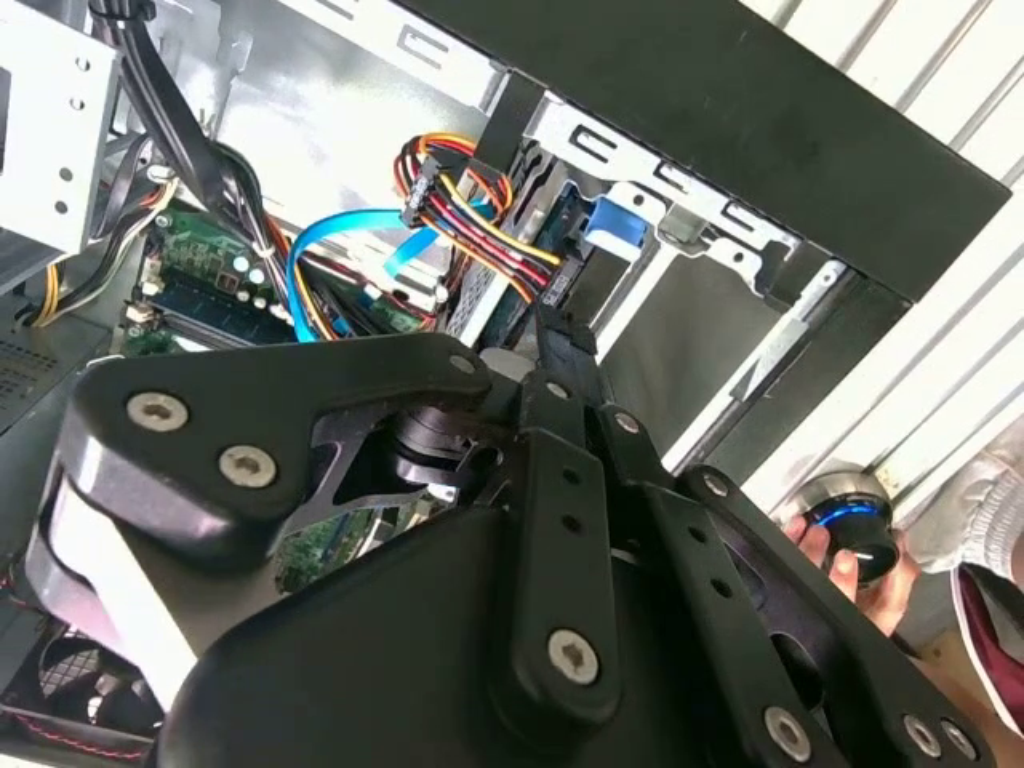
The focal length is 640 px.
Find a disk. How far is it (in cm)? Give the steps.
Pixel: (613, 220)
Opposite edges: (589, 216), (644, 242)
Span in pixels = √((644 - 589)² + (242 - 216)²) = 61 px
Actual span ≈ 1.8 cm
Distance from the camera = focal length × actual span / span in pixels = 640 × 1.8 / 61 = 18.9 cm
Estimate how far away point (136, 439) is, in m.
0.066
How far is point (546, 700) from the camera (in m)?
0.058
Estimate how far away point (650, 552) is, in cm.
9.4
